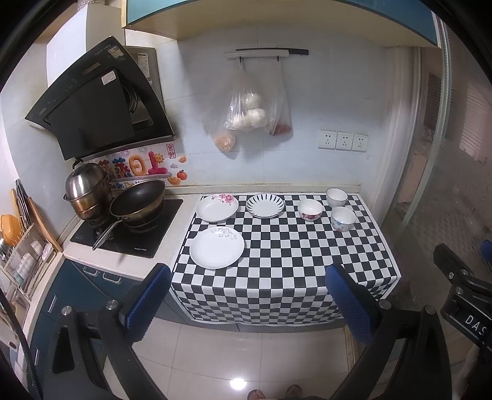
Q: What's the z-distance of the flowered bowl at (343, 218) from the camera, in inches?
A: 30.8 in.
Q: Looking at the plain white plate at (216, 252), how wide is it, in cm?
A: 21.6 cm.
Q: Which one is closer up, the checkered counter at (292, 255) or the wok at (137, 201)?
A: The checkered counter.
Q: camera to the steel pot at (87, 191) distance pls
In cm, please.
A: 69.7 cm.
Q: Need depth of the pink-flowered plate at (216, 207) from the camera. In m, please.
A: 0.923 m.
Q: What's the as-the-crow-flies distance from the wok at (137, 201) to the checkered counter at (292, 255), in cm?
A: 76.7 cm.
